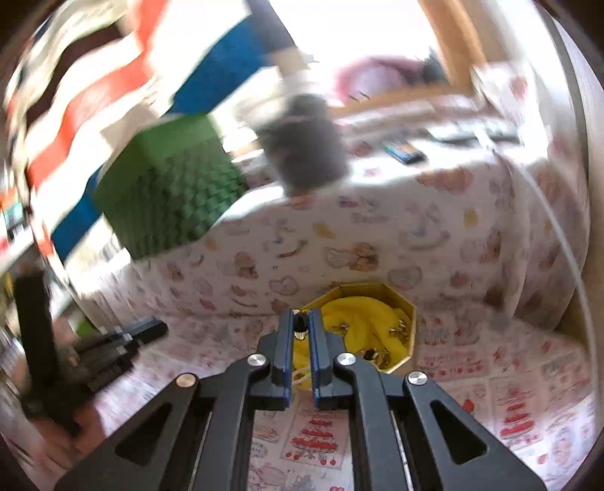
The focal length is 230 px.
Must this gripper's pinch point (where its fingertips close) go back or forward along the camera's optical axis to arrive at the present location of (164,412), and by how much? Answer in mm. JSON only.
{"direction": "back", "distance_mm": 83}

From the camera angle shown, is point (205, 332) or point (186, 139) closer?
point (186, 139)

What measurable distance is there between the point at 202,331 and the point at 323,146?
0.999 feet

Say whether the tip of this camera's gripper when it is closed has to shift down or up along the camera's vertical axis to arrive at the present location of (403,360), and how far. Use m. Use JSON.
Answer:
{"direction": "down", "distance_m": 0.037}

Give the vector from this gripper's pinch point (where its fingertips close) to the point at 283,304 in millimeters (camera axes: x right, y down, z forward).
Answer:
(-22, 25, 152)

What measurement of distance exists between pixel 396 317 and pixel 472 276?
3.68 inches

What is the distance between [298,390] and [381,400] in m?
0.17

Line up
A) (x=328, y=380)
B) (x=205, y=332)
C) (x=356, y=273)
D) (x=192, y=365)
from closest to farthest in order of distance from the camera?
(x=328, y=380) < (x=356, y=273) < (x=192, y=365) < (x=205, y=332)

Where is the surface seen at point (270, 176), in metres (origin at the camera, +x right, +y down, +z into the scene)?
(-0.041, -0.105, 0.299)

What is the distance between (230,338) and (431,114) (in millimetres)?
381

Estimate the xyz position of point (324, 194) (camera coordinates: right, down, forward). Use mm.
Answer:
(19, -49, 186)

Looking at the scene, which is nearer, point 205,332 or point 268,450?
point 268,450

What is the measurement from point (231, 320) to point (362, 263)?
0.691 feet

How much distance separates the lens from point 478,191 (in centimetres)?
13.8

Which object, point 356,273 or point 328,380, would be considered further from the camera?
point 356,273

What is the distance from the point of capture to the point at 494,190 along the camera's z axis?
0.437 feet

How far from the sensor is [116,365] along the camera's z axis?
11.4 centimetres

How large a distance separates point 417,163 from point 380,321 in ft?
0.46

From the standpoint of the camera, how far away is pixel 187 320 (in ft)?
1.17

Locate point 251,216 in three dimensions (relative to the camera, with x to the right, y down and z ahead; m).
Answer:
(-0.047, -0.036, 0.218)

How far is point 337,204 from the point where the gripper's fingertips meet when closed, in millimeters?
97

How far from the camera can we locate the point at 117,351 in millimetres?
128

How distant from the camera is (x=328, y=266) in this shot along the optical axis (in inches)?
8.96

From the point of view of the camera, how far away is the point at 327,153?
7.41 inches

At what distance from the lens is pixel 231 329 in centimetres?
30.4

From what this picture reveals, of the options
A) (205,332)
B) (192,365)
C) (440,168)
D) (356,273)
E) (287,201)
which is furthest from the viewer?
(205,332)

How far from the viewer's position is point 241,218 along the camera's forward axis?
224 millimetres
